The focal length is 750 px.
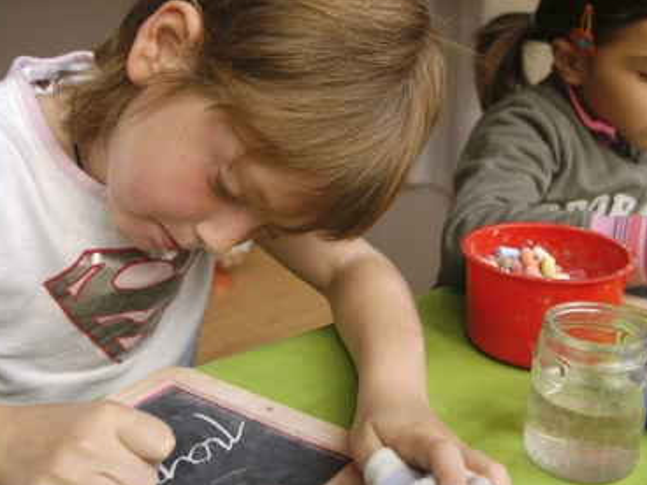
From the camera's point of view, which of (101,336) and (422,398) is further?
(101,336)

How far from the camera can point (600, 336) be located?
572mm

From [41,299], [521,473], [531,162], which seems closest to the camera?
[521,473]

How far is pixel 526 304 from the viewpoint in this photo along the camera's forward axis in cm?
64

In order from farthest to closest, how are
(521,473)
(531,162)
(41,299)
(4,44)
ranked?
1. (4,44)
2. (531,162)
3. (41,299)
4. (521,473)

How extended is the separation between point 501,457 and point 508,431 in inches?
1.4

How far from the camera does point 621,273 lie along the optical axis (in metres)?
0.65

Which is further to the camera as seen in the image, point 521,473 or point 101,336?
point 101,336

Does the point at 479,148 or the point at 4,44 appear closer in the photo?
the point at 479,148

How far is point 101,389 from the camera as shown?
2.65 ft

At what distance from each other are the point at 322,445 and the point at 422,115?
269mm

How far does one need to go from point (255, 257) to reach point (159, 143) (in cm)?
194

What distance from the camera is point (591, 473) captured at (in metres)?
0.49

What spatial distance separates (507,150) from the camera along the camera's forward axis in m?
0.97

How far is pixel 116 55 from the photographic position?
2.19ft

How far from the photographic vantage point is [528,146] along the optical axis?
982 mm

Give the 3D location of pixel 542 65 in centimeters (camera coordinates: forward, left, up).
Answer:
(174, -51, 41)

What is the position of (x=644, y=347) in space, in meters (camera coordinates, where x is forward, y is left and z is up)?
(0.50, -0.22, -0.07)

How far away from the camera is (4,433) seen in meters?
0.46

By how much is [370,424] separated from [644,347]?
0.19 meters

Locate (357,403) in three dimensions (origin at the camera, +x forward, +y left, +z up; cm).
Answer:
(55, -3, -12)

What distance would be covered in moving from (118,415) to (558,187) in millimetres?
750

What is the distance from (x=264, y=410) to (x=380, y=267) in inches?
9.2
